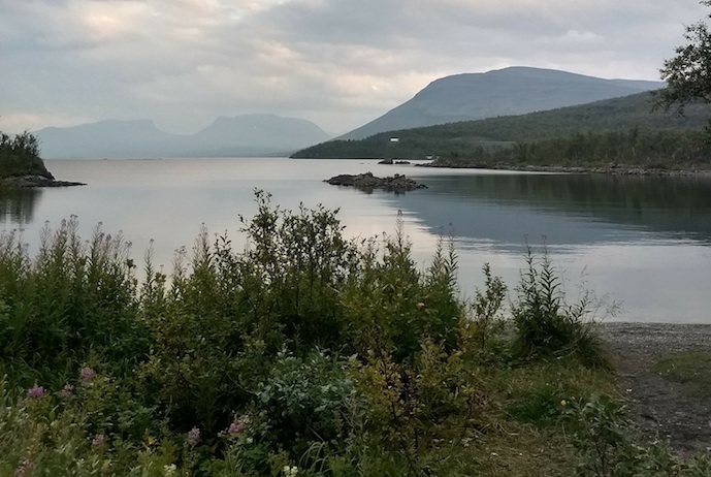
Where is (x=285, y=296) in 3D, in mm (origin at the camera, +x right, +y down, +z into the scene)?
(-718, 597, 6344)

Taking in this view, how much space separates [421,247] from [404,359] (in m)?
19.5

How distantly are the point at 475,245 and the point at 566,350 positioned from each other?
1993cm

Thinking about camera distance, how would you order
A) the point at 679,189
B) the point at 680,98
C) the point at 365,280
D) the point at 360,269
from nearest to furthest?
the point at 365,280 < the point at 360,269 < the point at 680,98 < the point at 679,189

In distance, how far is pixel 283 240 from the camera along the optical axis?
6688mm

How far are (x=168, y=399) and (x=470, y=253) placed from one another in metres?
20.6

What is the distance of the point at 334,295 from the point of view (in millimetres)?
6422

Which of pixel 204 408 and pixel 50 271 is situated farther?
pixel 50 271

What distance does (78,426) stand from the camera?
392 cm

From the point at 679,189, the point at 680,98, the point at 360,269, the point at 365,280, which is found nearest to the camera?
the point at 365,280

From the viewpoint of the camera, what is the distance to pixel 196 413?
470 centimetres

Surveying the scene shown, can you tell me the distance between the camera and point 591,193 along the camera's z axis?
6238cm

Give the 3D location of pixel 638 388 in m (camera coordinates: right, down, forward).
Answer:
(2.97, 1.58, 6.52)

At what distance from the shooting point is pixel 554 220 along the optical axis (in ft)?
127

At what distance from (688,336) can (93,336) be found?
9503mm

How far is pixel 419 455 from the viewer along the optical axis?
4273 mm

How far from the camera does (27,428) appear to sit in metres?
3.73

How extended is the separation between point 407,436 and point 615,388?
3.38m

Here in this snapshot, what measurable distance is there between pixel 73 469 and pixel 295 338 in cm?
306

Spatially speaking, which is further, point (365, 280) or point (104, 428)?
point (365, 280)

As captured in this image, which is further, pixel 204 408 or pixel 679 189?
pixel 679 189

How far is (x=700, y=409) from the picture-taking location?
573cm

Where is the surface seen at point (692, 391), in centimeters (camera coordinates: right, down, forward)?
(338, 153, 620)
